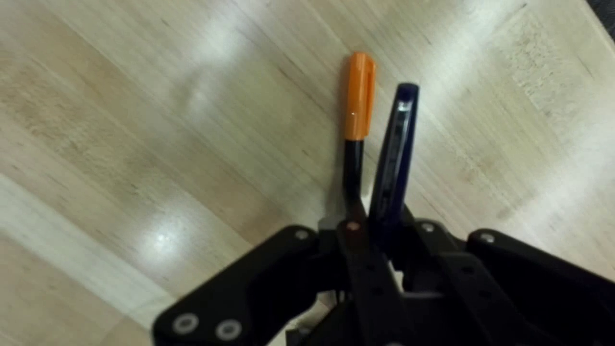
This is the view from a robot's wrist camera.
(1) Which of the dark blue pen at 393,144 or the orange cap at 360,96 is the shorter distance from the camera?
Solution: the dark blue pen
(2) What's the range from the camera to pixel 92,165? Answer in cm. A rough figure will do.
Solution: 17 cm
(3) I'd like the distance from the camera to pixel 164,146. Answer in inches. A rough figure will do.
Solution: 7 in
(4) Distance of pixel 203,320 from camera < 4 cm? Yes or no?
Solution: no
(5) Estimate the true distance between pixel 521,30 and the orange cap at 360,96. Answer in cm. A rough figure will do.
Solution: 9 cm
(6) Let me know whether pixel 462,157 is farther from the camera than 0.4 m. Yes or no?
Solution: no
